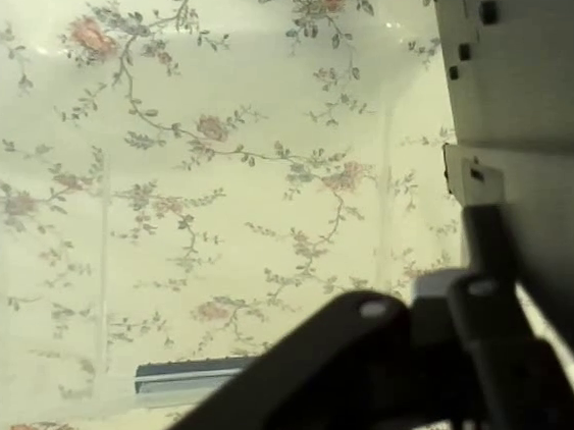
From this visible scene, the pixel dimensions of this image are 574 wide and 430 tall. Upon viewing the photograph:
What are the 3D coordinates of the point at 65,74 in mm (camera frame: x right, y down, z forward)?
(-165, -108, 599)

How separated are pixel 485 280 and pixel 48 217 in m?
0.647

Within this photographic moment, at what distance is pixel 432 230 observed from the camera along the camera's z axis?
0.724 meters

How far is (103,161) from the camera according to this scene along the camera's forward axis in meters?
0.670

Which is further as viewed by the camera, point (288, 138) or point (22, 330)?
point (22, 330)

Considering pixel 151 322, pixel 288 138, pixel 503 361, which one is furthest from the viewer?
pixel 151 322

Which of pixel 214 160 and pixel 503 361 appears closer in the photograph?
pixel 503 361

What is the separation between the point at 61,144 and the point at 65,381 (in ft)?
1.293

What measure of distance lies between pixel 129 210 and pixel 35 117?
126 mm

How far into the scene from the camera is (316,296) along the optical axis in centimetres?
81.2

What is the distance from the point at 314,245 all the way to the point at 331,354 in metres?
0.637

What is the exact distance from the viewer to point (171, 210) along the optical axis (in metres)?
0.716

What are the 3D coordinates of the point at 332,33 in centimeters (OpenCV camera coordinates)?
(3.4, -13.7, 55.7)

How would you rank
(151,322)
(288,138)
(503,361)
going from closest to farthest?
1. (503,361)
2. (288,138)
3. (151,322)

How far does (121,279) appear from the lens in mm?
793

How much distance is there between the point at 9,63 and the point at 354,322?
536 mm

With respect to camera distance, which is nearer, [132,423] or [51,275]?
[51,275]

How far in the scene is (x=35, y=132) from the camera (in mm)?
643

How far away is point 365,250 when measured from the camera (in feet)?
2.469

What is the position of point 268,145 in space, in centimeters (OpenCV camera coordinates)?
(-1.4, -6.0, 64.9)

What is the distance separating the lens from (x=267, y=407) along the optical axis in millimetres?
100

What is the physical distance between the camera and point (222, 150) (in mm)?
656

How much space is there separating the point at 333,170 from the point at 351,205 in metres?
0.048
